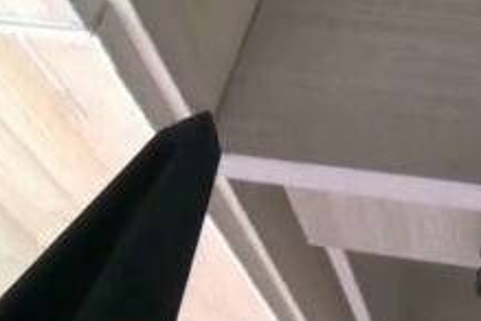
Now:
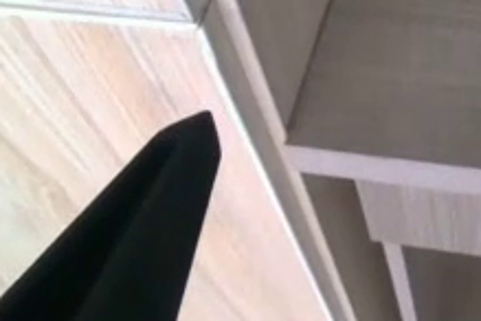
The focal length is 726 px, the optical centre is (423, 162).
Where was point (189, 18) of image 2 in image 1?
[82, 26]
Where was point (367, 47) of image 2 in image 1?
[293, 52]
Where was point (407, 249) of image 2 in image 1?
[350, 253]
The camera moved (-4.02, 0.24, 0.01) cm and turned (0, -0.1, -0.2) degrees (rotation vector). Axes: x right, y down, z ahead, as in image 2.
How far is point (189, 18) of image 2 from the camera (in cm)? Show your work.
In image 1: (82, 26)
Lens distortion: small
Without the rotation = (82, 26) rotated by (0, 0.1, 0.2) degrees = (84, 25)
Disparity in x = 84 - 189 = -105 px
Pixels from centre = 84 - 423 = -339 px
Depth = (focal length × move right - pixels from centre × move ahead) / disparity = (726 × (-4.02) - (-339) × 0.01) / (-105) = (-2918.52 - (-3.39)) / (-105) = -2915.13 / (-105) = 27.8 cm
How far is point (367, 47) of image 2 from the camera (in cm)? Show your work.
In image 1: (293, 52)
Lens distortion: small
Without the rotation = (293, 52) rotated by (0, 0.1, 0.2) degrees = (295, 52)
Disparity in x = 295 - 367 = -72 px
Pixels from centre = 295 - 423 = -128 px
Depth = (focal length × move right - pixels from centre × move ahead) / disparity = (726 × (-4.02) - (-128) × 0.01) / (-72) = (-2918.52 - (-1.28)) / (-72) = -2917.24 / (-72) = 40.5 cm
